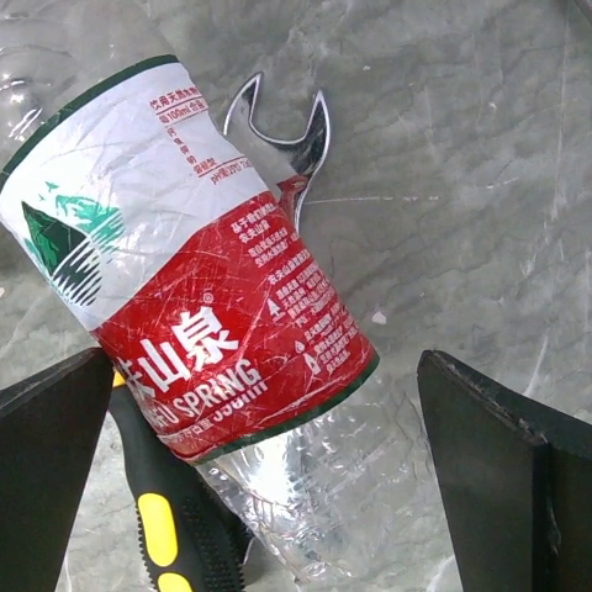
To get to the red-white label near (174,273), must the steel wrench near (311,156) move right or left in the picture?
A. right
B. left
-> B
If the red-white label near (174,273) is your reference, is the steel wrench near (311,156) up or down in this image?
A. up
B. down
-> A
Would a robot that picked up the red-white label near (174,273) and carried it to the steel wrench near (311,156) need to move it farther from the camera or closer to the camera?
A. farther
B. closer
-> A
